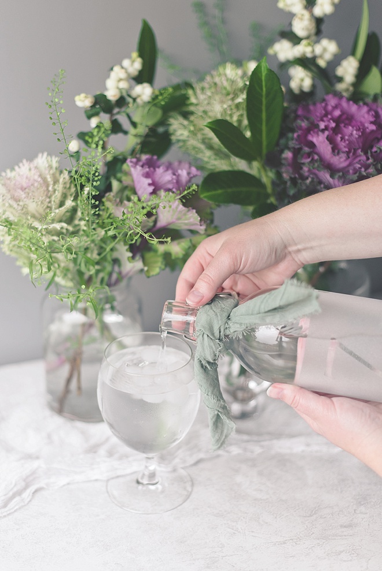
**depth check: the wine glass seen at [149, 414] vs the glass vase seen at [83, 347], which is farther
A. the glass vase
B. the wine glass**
A

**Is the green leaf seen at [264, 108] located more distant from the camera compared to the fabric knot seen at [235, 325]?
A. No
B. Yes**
B

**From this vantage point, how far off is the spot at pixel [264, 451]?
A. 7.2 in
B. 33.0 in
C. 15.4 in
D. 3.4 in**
B

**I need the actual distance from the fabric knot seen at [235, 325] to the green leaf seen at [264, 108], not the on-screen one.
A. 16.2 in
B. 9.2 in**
B

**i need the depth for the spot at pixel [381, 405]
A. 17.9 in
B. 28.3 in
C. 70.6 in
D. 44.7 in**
B

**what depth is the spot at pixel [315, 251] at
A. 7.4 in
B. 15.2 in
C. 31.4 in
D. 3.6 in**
C

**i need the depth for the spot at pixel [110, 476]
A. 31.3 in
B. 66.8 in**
A

